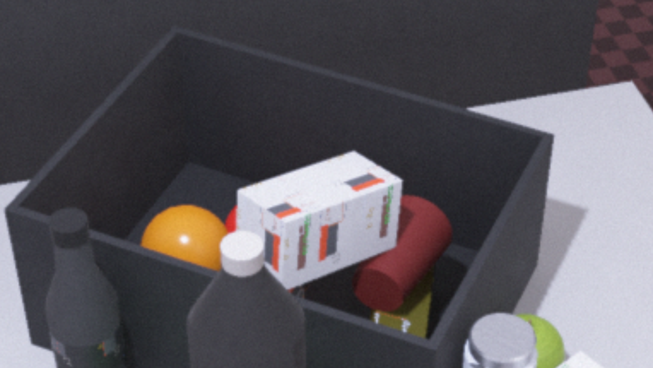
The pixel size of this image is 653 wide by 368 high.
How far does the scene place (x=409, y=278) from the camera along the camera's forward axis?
53.07 inches

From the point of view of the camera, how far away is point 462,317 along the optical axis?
4.105 ft

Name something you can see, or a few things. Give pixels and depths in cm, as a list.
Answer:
- cup [407,257]: 135.2 cm

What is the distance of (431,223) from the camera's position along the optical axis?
1.382m

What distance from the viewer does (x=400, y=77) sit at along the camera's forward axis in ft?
5.998

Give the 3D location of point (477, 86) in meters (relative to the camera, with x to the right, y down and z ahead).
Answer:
(0.187, -0.121, 1.869)

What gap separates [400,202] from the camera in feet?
4.580

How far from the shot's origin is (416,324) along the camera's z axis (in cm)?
136.4

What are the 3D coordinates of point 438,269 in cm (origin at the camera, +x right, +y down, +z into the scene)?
(11.2, 8.5, 150.2)

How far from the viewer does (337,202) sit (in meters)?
1.277

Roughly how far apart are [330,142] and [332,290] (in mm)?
150

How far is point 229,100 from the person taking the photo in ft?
5.062
